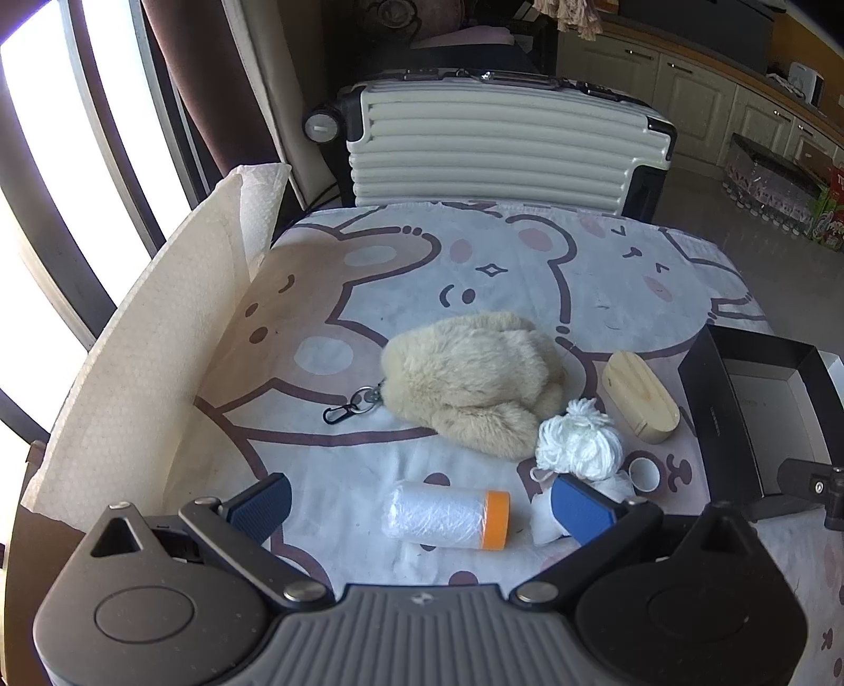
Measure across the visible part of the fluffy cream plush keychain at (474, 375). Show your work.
Physical span: about 11.5 cm
Opposite edges: (446, 437), (504, 311)
Span in pixels = sqrt((504 - 446)^2 + (437 - 311)^2) = 139 px
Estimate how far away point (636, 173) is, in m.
0.46
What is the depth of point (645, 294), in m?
0.42
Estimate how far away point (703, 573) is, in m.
0.06
